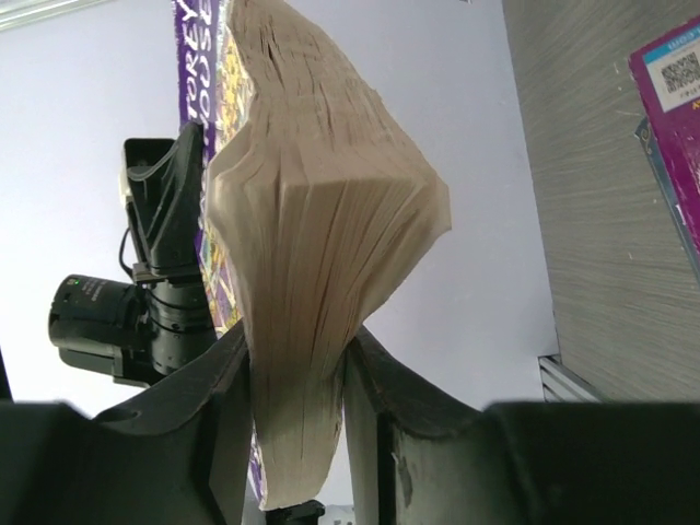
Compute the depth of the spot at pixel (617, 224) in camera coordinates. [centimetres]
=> 47.5 cm
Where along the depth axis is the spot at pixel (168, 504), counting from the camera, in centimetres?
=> 5.6 cm
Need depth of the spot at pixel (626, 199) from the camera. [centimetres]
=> 45.0 cm
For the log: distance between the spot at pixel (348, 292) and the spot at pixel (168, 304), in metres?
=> 0.239 m
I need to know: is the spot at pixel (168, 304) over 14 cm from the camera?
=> yes
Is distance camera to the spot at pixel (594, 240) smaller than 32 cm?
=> no
